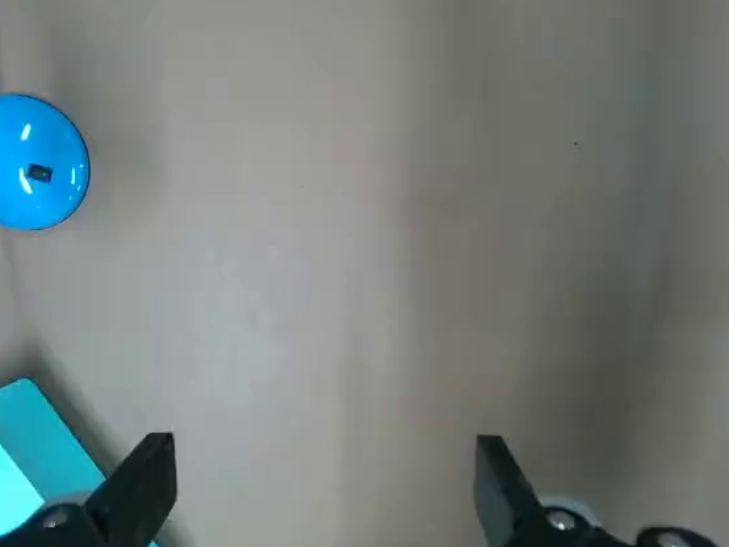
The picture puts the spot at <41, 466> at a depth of 52 cm.
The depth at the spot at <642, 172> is 56 cm.
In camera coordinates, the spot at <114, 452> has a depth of 60 cm.
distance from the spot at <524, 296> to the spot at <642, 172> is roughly 19 cm
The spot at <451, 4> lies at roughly 53 cm from the camera.
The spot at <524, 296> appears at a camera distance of 58 cm.
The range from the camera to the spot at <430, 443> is 61 cm.
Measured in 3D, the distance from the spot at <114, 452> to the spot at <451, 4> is 63 cm.
